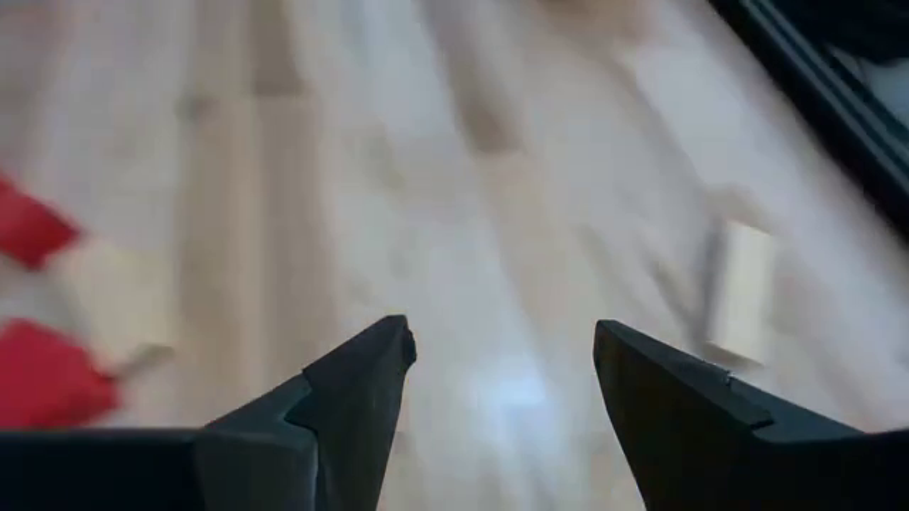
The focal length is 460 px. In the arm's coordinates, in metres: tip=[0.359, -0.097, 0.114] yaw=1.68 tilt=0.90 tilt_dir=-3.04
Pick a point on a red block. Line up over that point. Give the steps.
Red block: pixel (36, 232)
Spot straight below the gripper: (479, 433)
Error right in the image ≈ -0.232 m
Error up in the image ≈ 0.093 m
Image right, in the arm's axes = (cos(yaw), sin(yaw)) = (cos(1.68), sin(1.68)) = (-0.109, 0.994)
Image up, in the arm's axes = (-sin(yaw), cos(yaw)) = (-0.994, -0.109)
Move = error right * image right + error up * image up = -0.232 * (-0.109, 0.994) + 0.093 * (-0.994, -0.109) = (-0.067, -0.241) m
Target = tip + move = (0.359, -0.097) + (-0.067, -0.241) = (0.292, -0.338) m
Length of the move = sqrt((-0.067)^2 + (-0.241)^2) = 0.250 m
Already lined up (within 0.02 m)? 0.250 >= 0.02, so no
